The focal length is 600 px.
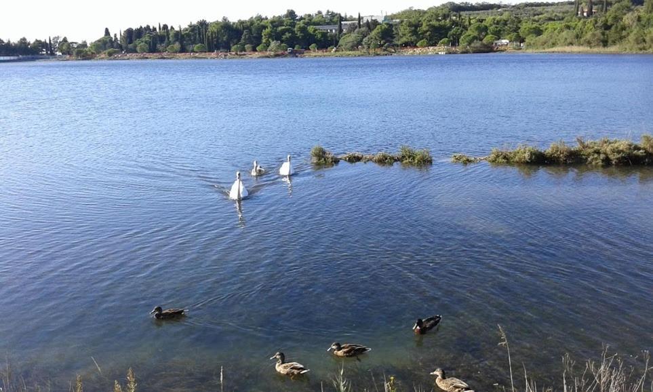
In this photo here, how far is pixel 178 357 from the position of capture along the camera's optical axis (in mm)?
13469

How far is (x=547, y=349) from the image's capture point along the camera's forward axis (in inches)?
528

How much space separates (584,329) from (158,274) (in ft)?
38.4

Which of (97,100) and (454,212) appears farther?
(97,100)

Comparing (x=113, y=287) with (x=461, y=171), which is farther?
(x=461, y=171)

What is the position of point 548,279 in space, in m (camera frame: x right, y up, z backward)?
(6.19, -2.34, -16.88)

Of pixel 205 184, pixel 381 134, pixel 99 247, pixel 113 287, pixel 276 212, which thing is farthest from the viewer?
pixel 381 134

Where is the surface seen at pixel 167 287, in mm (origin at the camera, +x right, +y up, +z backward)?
(-4476, -2562, -16969)

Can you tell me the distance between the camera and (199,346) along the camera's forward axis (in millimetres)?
13875

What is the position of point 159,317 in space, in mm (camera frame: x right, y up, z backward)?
(-4138, -3019, -14984)

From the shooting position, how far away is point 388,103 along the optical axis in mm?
59062

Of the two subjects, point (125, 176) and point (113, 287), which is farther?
point (125, 176)

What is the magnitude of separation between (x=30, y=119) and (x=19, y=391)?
4680 centimetres

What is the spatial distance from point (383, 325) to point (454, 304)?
2147 millimetres

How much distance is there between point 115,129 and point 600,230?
3724cm

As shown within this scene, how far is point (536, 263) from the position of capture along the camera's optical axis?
709 inches

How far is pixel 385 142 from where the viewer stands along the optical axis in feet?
128

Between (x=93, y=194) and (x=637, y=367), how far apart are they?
22743 mm

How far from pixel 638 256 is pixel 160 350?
14.0 meters

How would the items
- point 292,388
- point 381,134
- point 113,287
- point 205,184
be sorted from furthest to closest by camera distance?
point 381,134, point 205,184, point 113,287, point 292,388

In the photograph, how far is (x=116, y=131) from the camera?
45.4 m

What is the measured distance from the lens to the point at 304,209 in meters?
24.2

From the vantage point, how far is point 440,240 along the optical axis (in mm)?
20094
